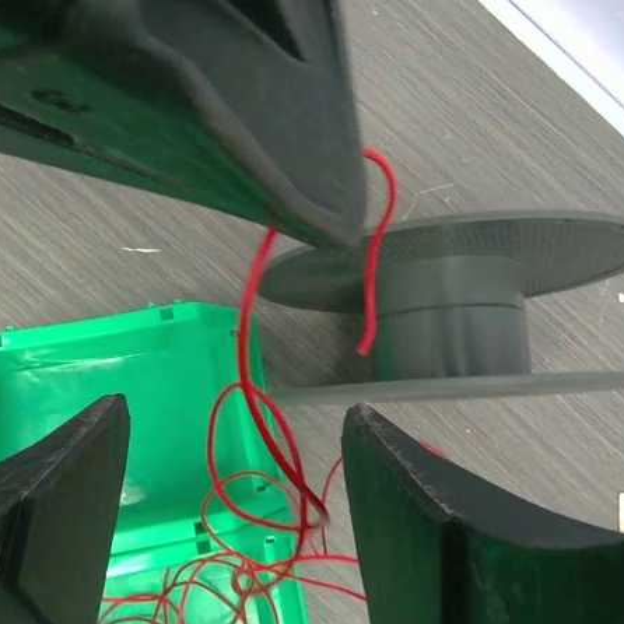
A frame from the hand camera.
Prompt: How close are the fingertips to the thin flange at <575, 248>, distance-wise? (Unit: cm) Digits only.
Response: 20.9

Prompt: The spool at <468, 265>, left or right of the fingertips, and how much? (Unit: cm) Digits only. Use signs: + is left.
Response: -10.9

Prompt: how far ahead along the gripper direction is the spool at <468, 265>
(Unit: cm) Digits only.
Response: 13.0

